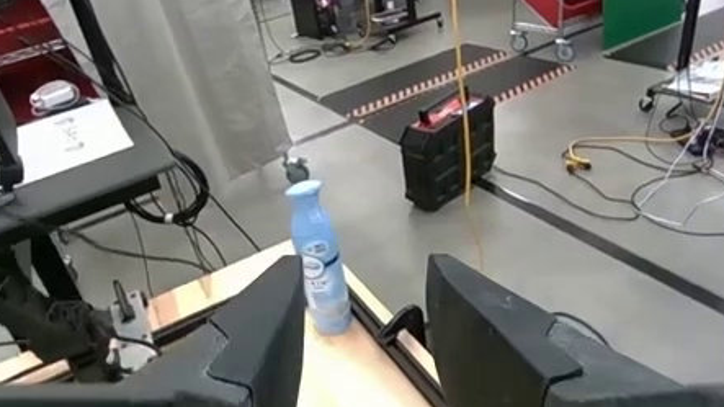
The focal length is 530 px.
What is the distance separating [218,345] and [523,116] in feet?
11.075

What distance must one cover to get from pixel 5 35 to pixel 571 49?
3.459 metres

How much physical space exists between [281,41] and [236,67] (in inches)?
125.05

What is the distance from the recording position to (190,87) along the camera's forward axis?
222.5cm

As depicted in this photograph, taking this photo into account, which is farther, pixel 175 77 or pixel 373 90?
pixel 373 90

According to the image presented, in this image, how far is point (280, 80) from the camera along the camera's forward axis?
14.366ft

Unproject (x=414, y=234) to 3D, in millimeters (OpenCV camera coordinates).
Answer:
(226, 137, 2402)

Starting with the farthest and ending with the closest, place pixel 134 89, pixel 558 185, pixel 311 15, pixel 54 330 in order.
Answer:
1. pixel 311 15
2. pixel 558 185
3. pixel 134 89
4. pixel 54 330

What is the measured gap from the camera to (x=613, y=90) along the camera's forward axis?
3380mm

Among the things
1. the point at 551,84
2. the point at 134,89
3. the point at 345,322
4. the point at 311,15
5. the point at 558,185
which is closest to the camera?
the point at 345,322

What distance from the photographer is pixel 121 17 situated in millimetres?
1990

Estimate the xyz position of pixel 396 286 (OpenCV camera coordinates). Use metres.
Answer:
(0.130, 0.329, 2.134)

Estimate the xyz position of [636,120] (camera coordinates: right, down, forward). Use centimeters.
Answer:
(149.5, -46.0, 303.8)

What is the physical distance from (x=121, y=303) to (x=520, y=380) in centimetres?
88.6

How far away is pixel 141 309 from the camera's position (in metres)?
0.837

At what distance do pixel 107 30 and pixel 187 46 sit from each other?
339mm

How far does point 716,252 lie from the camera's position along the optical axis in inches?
82.39

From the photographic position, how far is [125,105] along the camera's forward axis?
130.0cm

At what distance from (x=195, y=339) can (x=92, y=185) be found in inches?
40.29

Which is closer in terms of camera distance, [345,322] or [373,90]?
[345,322]

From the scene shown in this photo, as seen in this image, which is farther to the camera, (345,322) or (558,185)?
(558,185)

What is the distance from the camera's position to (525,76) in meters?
3.748

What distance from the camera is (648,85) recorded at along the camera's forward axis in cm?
337.9
